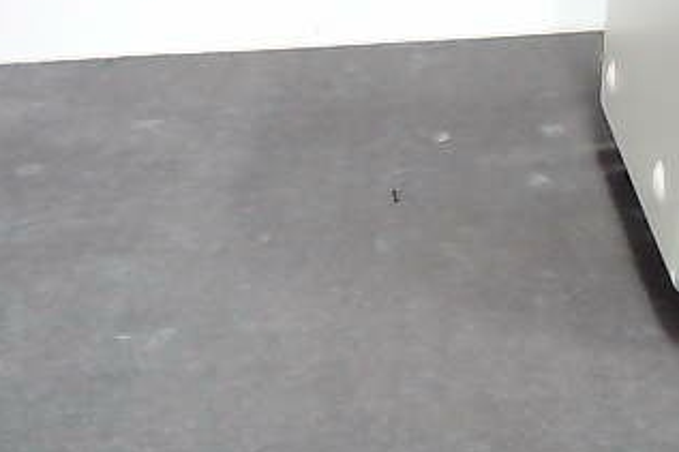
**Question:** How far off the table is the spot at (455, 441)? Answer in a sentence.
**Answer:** Relative to the table, the height of the spot at (455, 441) is 0.000 m.

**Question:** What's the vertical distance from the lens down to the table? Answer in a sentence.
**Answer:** The camera is 0.214 m above the table.

